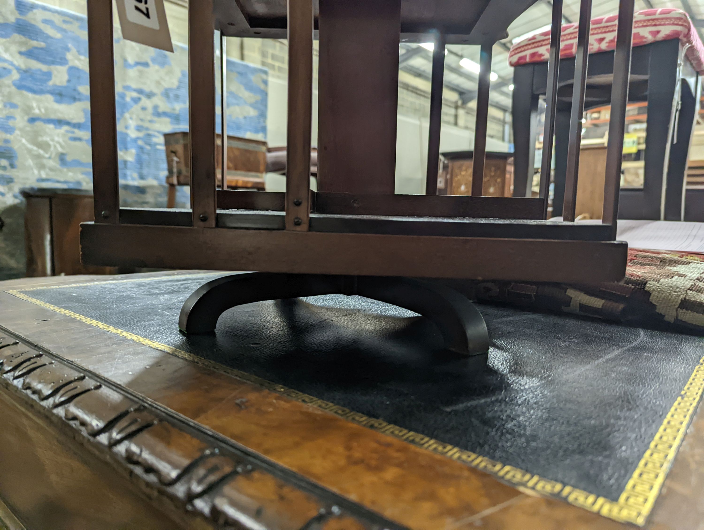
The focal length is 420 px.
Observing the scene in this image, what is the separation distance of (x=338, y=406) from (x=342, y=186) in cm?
58

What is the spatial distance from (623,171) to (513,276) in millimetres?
3963

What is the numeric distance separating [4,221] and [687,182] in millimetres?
5044

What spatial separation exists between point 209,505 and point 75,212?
248 centimetres

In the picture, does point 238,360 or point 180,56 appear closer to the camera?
point 238,360

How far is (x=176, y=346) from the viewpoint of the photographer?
0.71 meters

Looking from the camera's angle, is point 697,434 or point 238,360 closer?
point 697,434

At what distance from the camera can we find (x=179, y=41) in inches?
154

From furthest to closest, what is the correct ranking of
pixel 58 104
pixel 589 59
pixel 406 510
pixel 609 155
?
pixel 58 104 → pixel 589 59 → pixel 609 155 → pixel 406 510

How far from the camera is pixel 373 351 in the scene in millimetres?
700

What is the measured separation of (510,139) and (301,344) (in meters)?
11.8

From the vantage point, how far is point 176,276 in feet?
5.24

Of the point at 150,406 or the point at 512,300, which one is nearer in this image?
the point at 150,406

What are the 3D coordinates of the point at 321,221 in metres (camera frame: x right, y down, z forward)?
(-0.04, -0.06, 0.55)

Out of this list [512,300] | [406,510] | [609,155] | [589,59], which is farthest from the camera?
[589,59]

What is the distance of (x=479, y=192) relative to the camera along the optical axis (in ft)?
4.08

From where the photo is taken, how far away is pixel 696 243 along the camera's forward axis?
1.37 metres

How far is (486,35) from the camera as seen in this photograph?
1150 millimetres

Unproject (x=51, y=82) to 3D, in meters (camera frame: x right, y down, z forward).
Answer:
(-1.97, -1.20, 2.78)

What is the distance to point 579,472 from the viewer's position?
14.4 inches

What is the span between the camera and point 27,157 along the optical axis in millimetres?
2723

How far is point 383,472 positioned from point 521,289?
2.77 feet

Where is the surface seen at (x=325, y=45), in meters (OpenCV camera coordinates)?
(-0.06, -0.46, 0.89)
